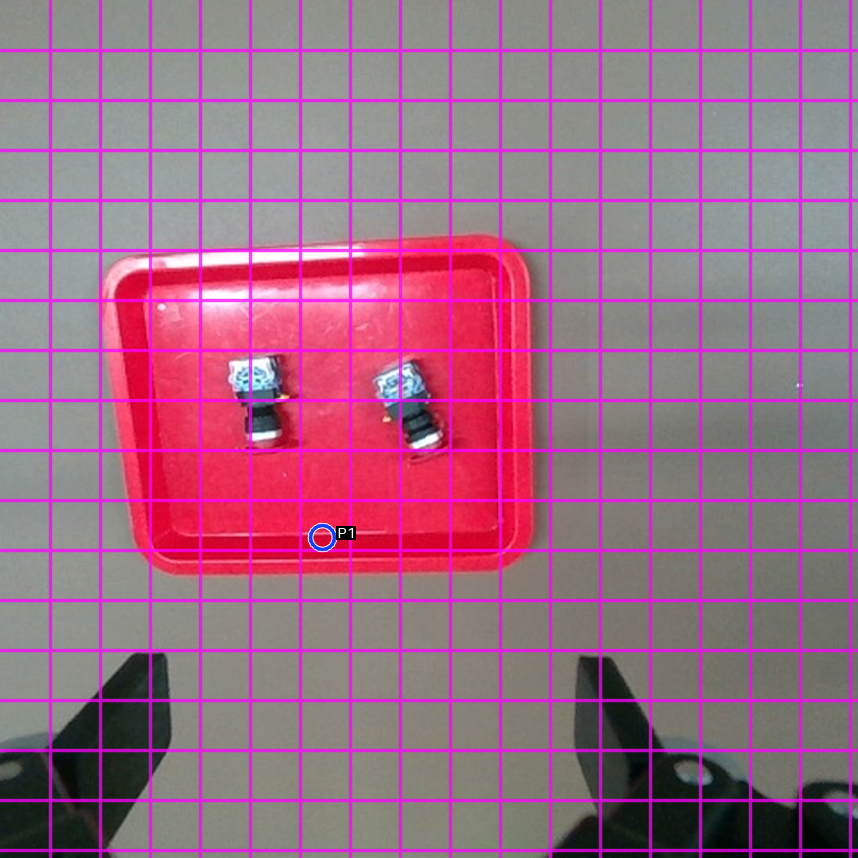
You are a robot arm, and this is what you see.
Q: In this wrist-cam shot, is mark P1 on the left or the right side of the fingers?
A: Left
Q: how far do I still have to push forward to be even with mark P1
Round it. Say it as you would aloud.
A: Forty-three centimetres
